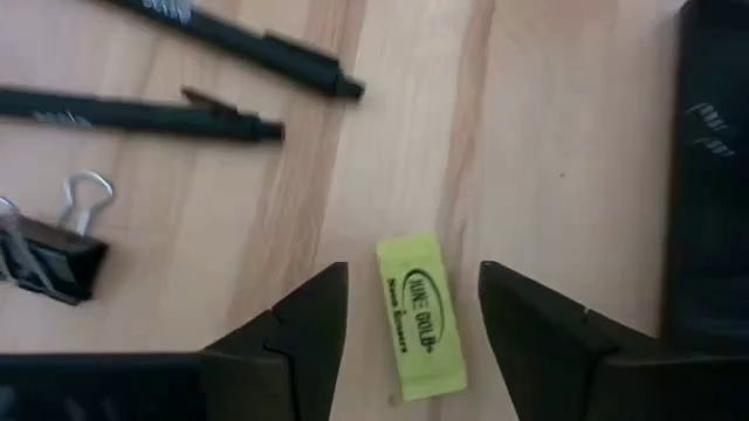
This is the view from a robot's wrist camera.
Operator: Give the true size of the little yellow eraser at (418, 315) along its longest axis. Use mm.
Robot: Looks like 50 millimetres.
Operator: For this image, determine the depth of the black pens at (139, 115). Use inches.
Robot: 4.8 inches or so.
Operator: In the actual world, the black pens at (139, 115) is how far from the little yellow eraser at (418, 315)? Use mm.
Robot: That's roughly 112 millimetres.
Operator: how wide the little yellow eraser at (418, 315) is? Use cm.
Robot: Close to 2.1 centimetres.
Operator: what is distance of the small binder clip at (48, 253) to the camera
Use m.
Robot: Somewhere near 0.108 metres.
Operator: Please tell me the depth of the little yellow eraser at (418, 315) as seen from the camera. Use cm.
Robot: That's 11.9 centimetres.
